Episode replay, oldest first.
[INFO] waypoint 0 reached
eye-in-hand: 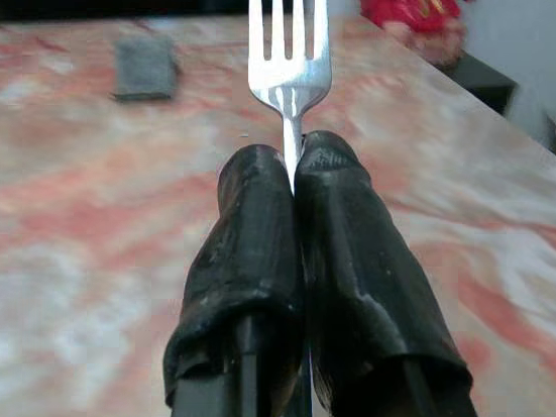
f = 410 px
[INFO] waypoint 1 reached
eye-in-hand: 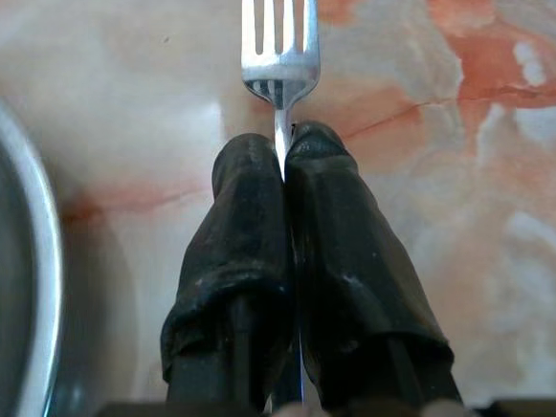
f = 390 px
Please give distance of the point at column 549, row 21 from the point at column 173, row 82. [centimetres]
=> 17.4 cm
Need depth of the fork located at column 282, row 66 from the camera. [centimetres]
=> That's 11.9 cm.
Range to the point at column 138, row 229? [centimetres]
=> The camera is 12.3 cm from the point at column 138, row 229.
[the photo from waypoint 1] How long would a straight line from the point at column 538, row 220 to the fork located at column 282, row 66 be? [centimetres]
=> I'd say 10.2 cm.
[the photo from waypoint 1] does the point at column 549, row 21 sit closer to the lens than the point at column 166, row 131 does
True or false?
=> False.
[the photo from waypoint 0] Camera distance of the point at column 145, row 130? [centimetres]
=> Depth: 37.6 cm.
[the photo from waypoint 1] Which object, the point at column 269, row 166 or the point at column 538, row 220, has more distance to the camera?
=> The point at column 538, row 220 is further.
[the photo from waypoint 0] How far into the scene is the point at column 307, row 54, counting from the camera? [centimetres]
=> Maybe 11.4 cm.
